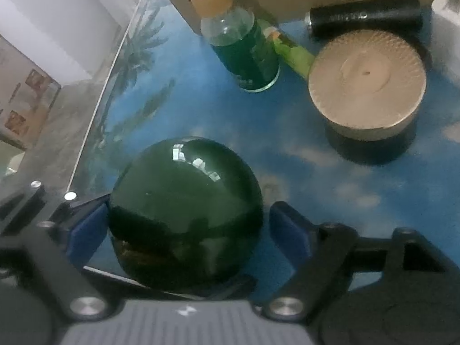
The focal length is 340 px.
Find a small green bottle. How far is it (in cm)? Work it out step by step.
Position in the image: (233, 32)
Endpoints: (205, 38), (246, 9)
Size in pixels = √((246 − 205)² + (38 − 9)²) = 50 px
Physical size ≈ 2.9 cm
Depth = focal length × physical size ÷ size in pixels = 340 × 2.9 ÷ 50 = 19.7 cm
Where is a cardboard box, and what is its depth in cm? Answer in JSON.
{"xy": [10, 95], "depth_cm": 113.4}
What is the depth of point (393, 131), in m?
0.135
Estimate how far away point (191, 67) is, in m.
0.275
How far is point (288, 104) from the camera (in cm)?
21.2
